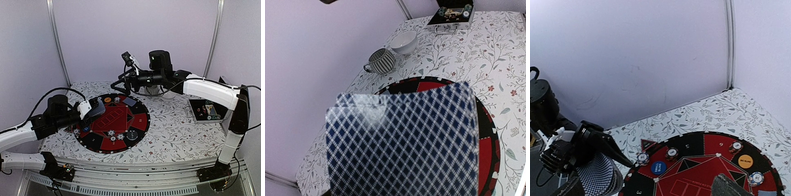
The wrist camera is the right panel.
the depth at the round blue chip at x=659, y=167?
Approx. 45.4 centimetres
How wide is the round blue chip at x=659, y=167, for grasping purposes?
Approx. 4.8 centimetres
